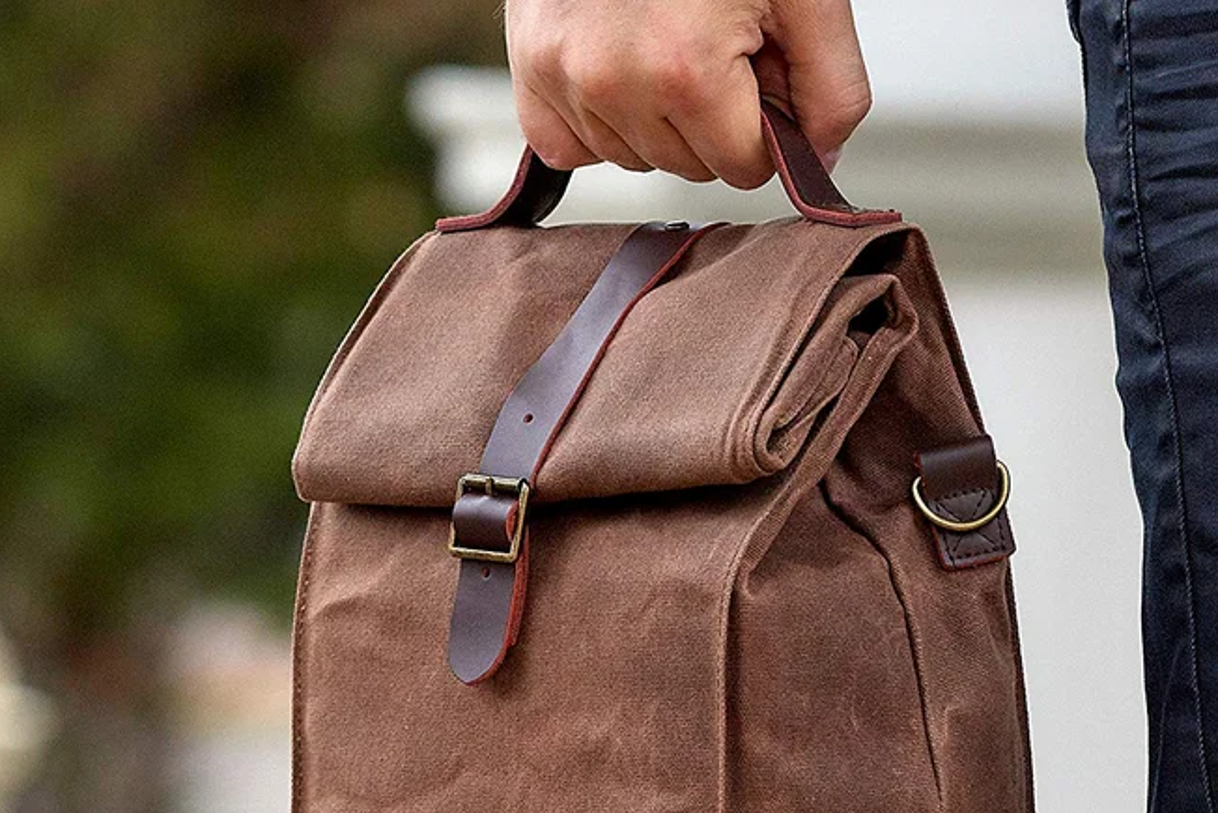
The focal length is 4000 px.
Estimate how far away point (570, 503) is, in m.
1.256
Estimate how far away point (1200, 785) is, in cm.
115.0
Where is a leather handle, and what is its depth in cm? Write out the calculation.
Location: (785, 157)
Opposite edges: (438, 225), (893, 210)
Span in the image = √((893 − 438)² + (225 − 210)²) = 455 px
True span ≈ 14.4 cm
Depth = focal length × true span / span in the image = 4000 × 14.4 / 455 = 126.6 cm
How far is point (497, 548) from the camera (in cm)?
124.2
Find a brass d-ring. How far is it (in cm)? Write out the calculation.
Location: (964, 524)
Opposite edges: (925, 514), (1009, 498)
Span in the image = √((1009 − 925)² + (514 − 498)²) = 86 px
True span ≈ 2.7 cm
Depth = focal length × true span / span in the image = 4000 × 2.7 / 86 = 125.6 cm
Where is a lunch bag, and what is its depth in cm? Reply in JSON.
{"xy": [658, 658], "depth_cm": 120.7}
